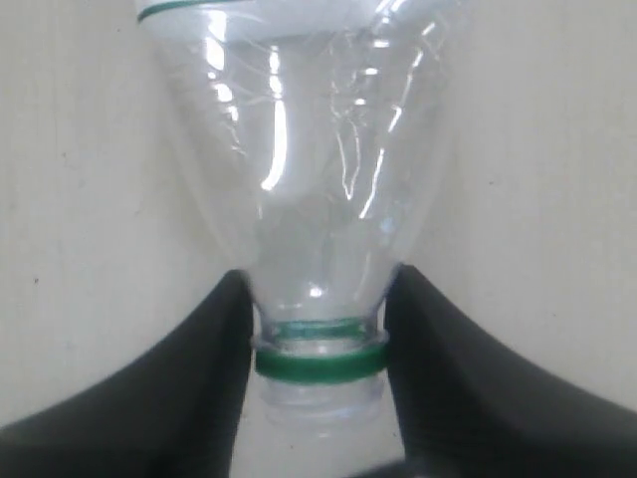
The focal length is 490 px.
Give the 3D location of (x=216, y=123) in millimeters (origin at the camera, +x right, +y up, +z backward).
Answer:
(-30, 27, -145)

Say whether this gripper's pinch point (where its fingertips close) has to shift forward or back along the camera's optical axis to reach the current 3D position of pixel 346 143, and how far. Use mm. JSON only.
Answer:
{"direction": "forward", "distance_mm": 21}

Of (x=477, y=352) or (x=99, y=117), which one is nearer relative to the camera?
(x=477, y=352)

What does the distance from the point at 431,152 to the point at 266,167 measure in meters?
0.048

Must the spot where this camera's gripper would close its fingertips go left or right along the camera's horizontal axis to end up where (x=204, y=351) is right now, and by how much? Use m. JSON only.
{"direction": "left", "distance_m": 0.021}

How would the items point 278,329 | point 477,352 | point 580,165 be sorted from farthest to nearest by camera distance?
point 580,165 → point 278,329 → point 477,352

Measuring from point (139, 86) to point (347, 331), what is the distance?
0.319ft

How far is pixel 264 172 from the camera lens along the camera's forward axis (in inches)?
5.60

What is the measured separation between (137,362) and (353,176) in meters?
0.080

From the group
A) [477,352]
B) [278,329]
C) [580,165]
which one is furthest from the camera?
[580,165]

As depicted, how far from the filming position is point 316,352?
0.348ft

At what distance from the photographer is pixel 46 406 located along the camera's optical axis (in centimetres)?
15.3

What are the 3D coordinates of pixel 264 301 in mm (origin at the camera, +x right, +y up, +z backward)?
(-13, -21, -119)

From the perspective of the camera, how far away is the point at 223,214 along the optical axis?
0.475 ft

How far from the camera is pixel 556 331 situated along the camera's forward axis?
136 mm

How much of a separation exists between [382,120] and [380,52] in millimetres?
19

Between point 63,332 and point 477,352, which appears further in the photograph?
point 63,332

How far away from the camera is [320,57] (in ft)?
0.464

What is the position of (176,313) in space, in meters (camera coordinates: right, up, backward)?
(-0.042, -0.029, -0.148)

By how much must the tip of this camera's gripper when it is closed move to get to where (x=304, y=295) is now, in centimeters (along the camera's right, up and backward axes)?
(-0.5, 1.3, -0.1)

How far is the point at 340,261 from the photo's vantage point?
0.436ft

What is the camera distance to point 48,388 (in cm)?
15.1

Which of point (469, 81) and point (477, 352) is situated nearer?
point (477, 352)

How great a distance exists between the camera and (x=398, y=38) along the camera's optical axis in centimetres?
14.0

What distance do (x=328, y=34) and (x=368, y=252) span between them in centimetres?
6.3

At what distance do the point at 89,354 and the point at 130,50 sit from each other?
9.3 cm

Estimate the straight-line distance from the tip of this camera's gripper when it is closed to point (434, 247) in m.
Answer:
0.044
